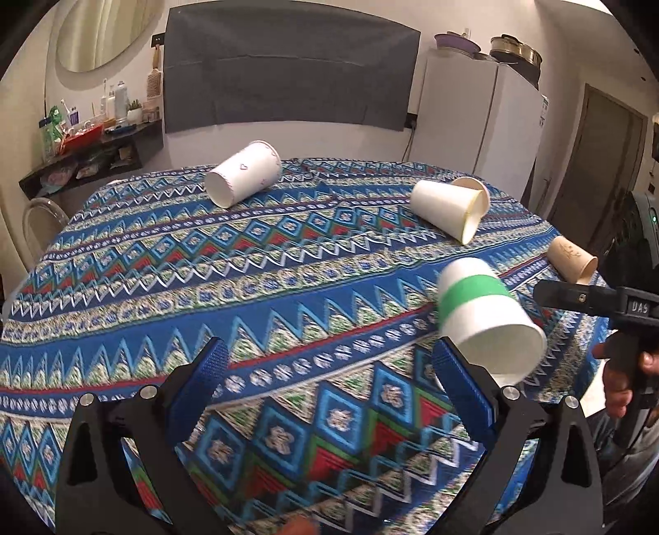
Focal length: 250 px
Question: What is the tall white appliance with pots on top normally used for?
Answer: It is normally used for keeping food and drinks cold.

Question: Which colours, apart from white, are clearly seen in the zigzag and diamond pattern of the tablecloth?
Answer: Blue, red and green

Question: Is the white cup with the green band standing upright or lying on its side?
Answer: It is lying on its side.

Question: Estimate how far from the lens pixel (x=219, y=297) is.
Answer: About 18.8 centimeters.

